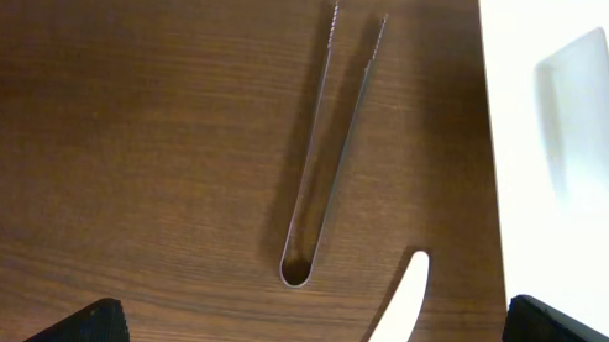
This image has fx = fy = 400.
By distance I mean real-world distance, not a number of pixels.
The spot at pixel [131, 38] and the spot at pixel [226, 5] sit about 0.083 m from each other.
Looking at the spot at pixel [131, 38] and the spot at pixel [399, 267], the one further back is the spot at pixel [131, 38].
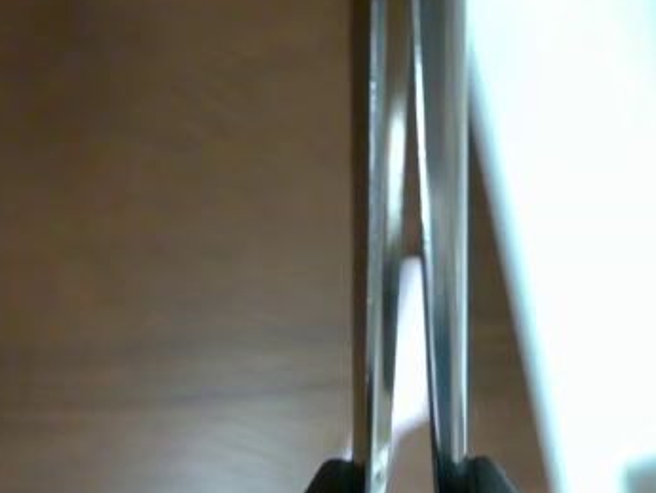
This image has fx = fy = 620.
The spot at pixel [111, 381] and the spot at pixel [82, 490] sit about 0.070 m from each other.
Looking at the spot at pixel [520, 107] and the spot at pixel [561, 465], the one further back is the spot at pixel [561, 465].
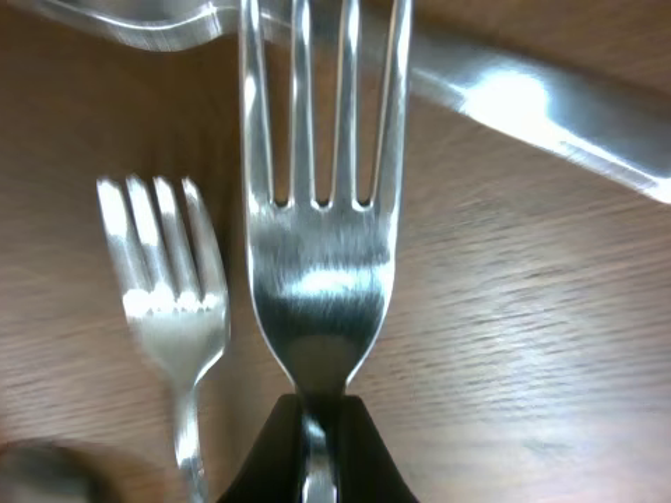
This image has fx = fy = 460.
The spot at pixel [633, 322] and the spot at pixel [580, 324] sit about 0.016 m from each other.
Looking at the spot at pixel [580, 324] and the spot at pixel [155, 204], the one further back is the spot at pixel [580, 324].
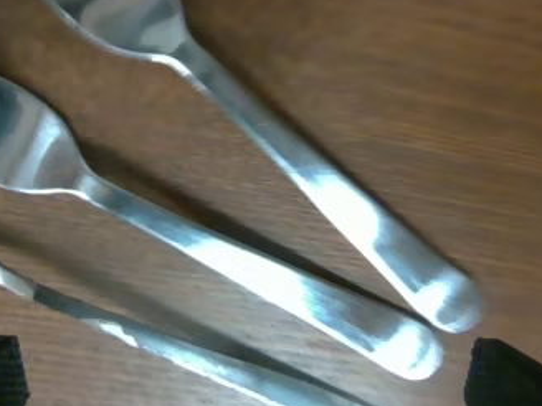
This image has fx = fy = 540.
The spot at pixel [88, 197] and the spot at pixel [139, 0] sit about 0.055 m from each other.
